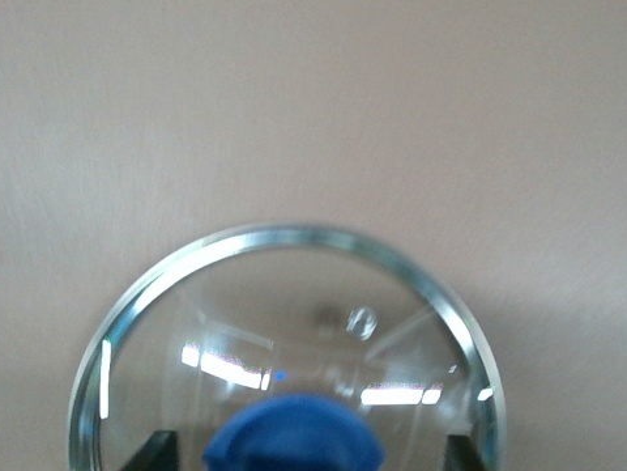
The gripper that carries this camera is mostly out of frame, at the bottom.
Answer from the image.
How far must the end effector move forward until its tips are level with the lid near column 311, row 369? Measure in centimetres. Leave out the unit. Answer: 4.7
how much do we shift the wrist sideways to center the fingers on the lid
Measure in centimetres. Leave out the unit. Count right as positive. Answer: -0.3
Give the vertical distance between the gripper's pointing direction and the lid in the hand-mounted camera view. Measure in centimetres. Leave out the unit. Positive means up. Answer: 2.0
